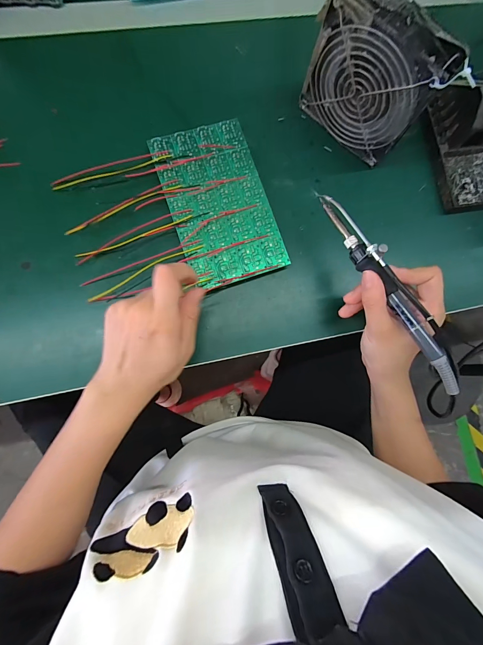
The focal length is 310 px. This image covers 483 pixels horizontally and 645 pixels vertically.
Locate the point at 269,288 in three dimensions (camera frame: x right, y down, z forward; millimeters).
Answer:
(31, -37, 329)

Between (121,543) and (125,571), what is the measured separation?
0.025 meters

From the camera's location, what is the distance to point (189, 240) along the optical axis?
12.45 inches

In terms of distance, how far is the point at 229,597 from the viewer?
0.553ft

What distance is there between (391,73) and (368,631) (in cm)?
37.9

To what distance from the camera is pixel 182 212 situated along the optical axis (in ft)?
1.048

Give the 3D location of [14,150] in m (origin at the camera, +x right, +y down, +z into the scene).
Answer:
(-0.239, -0.183, 0.325)

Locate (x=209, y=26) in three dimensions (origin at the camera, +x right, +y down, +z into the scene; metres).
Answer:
(-0.038, -0.360, 0.361)

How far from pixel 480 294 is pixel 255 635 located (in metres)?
0.405

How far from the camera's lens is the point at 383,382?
0.973 feet

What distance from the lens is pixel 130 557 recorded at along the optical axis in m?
0.201

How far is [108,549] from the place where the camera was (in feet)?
0.697

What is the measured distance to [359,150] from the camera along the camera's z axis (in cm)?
34.9

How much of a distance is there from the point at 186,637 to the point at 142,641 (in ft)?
0.075

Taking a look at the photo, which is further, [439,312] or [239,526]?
[439,312]

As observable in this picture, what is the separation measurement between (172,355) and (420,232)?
33.5cm

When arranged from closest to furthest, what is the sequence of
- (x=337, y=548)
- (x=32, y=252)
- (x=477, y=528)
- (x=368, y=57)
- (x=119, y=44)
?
(x=337, y=548) → (x=477, y=528) → (x=368, y=57) → (x=32, y=252) → (x=119, y=44)

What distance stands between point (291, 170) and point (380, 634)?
37.4 cm

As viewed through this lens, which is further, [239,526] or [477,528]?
[477,528]

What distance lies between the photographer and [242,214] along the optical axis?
1.061ft

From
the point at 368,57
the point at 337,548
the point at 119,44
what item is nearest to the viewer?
the point at 337,548

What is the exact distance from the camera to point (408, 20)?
0.240 m

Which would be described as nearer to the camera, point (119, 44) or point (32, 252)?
point (32, 252)
